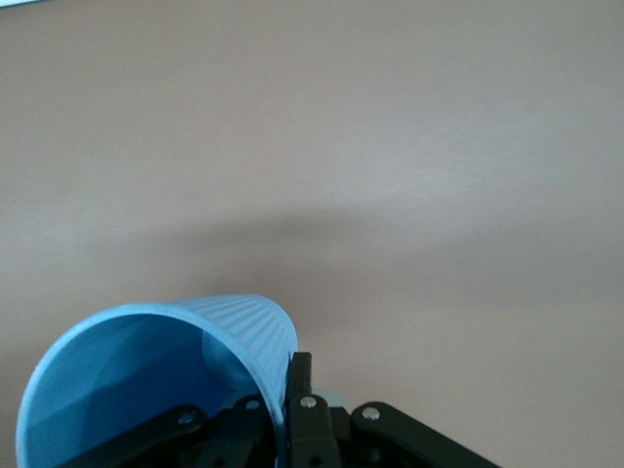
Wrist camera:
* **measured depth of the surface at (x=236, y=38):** 36.9 centimetres.
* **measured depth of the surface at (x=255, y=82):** 37.0 centimetres.
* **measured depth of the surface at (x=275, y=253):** 38.3 centimetres.
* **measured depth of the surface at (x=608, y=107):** 33.9 centimetres.
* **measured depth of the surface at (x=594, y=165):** 34.4 centimetres.
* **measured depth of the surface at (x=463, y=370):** 37.2 centimetres.
